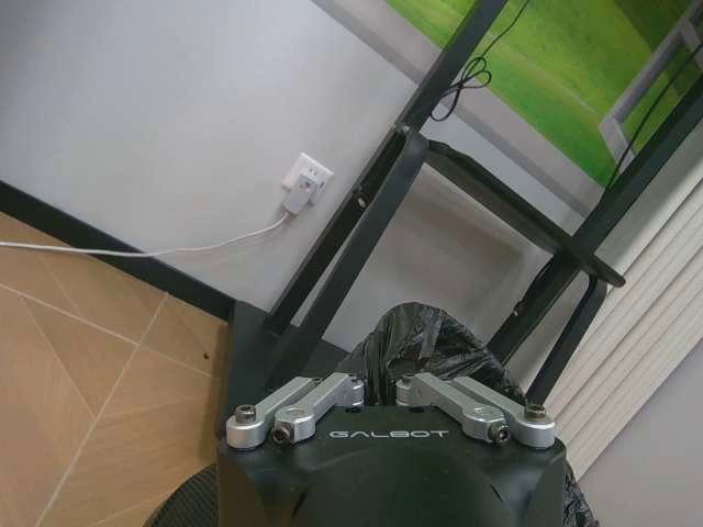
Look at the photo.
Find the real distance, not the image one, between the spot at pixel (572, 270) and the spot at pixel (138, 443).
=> Approx. 95.6 centimetres.
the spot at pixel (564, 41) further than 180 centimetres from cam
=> No.
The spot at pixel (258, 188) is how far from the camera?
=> Approx. 96.1 centimetres.
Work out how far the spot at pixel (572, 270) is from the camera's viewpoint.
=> Approx. 102.7 centimetres.
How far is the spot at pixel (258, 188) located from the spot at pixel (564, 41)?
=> Approx. 75.5 centimetres.
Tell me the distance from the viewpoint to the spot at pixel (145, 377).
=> Approx. 73.3 centimetres.
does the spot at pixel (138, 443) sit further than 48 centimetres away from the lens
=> Yes.
